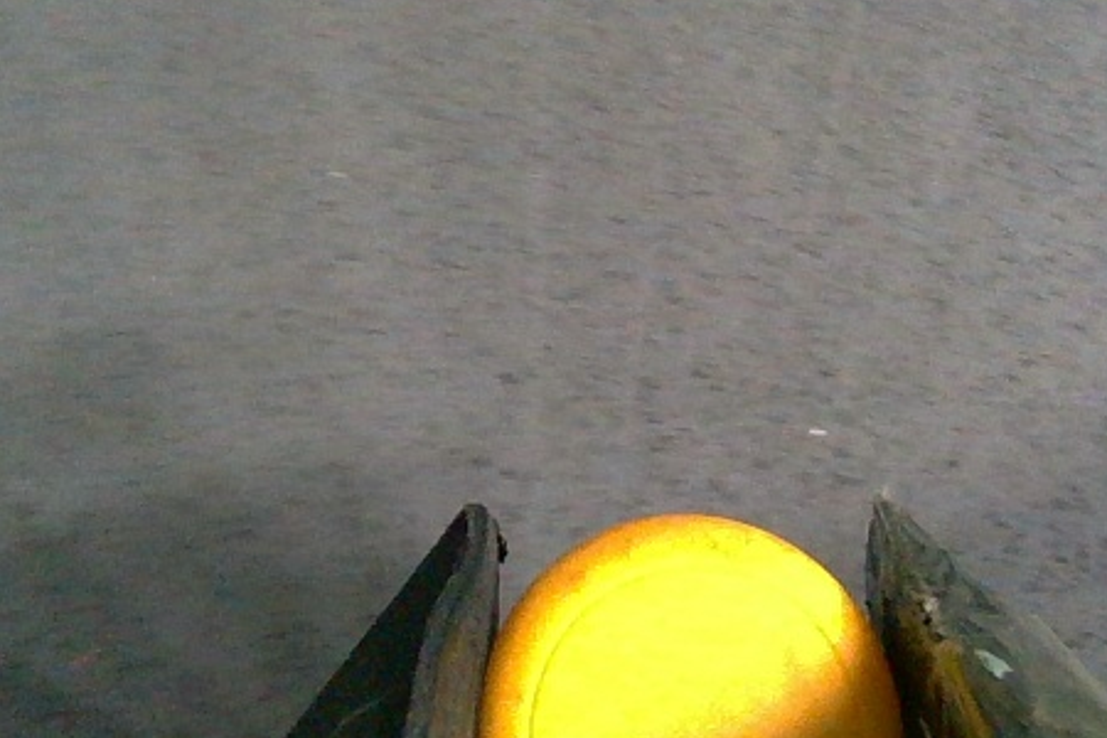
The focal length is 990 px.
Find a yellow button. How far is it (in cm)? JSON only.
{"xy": [692, 734], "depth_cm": 7.7}
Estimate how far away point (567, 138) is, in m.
0.321
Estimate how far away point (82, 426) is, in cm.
25.0
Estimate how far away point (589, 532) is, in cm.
23.6
